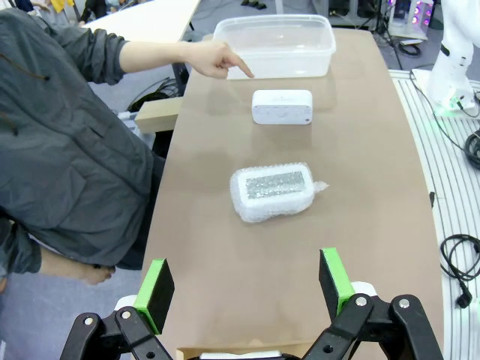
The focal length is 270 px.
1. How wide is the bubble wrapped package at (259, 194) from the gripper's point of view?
92 mm
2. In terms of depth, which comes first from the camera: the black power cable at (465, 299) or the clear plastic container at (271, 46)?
the black power cable
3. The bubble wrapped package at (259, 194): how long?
172 mm
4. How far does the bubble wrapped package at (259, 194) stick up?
72 mm
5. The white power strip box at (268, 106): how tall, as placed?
73 mm
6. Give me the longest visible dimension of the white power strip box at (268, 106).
132 mm
